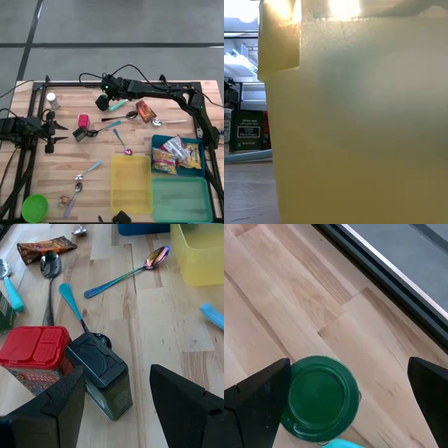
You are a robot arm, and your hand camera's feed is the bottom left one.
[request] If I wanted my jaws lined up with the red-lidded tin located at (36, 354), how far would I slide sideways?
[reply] Left: 6.8 centimeters.
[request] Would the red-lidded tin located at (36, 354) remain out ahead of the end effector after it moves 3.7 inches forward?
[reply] No.
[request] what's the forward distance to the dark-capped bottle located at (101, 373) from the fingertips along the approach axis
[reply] 4.3 centimeters.
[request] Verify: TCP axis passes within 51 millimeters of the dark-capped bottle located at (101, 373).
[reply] Yes.
